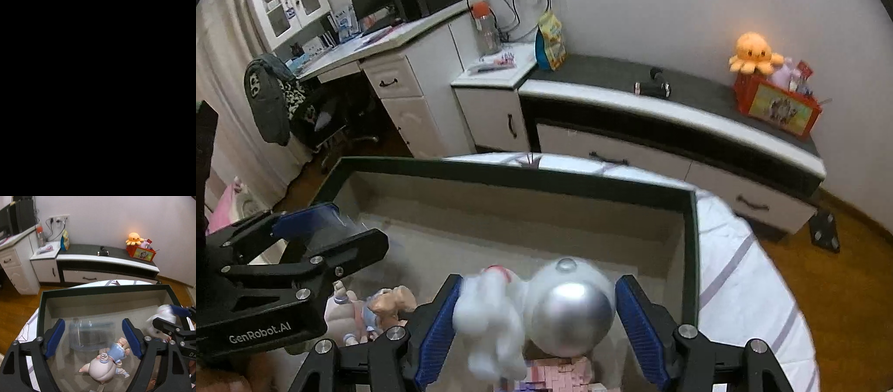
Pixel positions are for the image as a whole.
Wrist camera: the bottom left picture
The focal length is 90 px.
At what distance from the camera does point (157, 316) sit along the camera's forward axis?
0.478 ft

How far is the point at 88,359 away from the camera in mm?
123

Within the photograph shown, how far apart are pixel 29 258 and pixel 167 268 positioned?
2085 mm

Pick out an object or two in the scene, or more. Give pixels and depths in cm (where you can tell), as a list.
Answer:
- clear plastic container (90,335)
- low cabinet (107,266): 89.2 cm
- dark-rimmed box (105,289): 15.1 cm

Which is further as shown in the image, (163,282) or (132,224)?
(163,282)

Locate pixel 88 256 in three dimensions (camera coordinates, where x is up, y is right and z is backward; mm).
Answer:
(371, -93, -849)

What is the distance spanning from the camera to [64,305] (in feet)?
0.51

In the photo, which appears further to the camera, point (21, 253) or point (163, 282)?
point (163, 282)

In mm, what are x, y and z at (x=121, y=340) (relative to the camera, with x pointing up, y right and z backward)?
(-69, 37, -124)

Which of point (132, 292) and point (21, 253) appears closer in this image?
point (132, 292)

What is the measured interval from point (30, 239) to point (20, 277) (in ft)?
1.37

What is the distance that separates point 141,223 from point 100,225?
0.52 metres

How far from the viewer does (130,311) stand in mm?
185

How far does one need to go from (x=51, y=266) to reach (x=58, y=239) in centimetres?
40.7

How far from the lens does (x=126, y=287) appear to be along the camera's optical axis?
159 millimetres

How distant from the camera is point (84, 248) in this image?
3.067ft

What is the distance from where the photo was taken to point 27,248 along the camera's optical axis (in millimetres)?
622

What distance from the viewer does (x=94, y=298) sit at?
0.16 meters
